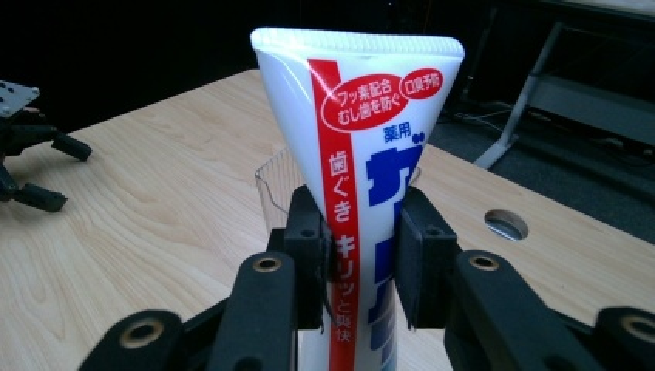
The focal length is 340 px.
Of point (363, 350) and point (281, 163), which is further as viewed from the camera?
point (281, 163)

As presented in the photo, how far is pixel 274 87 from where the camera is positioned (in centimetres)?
7.4

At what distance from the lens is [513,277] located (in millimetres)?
63

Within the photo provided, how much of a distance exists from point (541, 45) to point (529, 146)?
51.6cm

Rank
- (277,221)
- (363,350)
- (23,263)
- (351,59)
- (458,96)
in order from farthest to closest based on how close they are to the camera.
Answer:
1. (458,96)
2. (23,263)
3. (277,221)
4. (363,350)
5. (351,59)

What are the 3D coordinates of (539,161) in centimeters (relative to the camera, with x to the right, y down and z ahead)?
(102.8, -11.4, 161.1)

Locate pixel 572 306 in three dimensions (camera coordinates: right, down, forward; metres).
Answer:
(0.234, 0.116, 0.317)

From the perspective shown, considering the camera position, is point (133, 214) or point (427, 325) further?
point (133, 214)

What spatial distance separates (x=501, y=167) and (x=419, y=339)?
1481mm

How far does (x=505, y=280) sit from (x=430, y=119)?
3.9 cm

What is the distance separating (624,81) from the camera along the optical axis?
1.447 meters

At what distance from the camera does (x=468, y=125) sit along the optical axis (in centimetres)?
182.6

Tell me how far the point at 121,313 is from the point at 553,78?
1.677 m

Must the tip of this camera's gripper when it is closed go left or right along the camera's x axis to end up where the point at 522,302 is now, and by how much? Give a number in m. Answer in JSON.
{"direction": "right", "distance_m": 0.024}

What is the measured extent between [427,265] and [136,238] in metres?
0.360

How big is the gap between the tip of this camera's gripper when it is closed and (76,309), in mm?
308

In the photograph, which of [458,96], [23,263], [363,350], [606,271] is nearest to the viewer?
[363,350]

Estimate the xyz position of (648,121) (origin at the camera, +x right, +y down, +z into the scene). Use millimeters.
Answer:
(1208, -240, 1257)

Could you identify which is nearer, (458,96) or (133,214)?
(133,214)

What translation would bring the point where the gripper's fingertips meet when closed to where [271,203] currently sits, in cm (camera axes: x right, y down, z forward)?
(-5.5, 0.9, 16.9)

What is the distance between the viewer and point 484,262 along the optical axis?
69mm

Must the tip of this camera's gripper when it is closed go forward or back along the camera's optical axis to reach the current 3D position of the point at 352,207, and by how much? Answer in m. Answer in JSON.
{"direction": "back", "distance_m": 0.032}

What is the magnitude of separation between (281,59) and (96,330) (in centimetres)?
31.7

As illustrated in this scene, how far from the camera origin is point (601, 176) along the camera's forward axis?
1546mm

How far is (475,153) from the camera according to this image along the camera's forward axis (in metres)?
1.636

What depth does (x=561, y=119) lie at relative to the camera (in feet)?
5.889

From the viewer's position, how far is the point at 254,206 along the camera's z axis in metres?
0.396
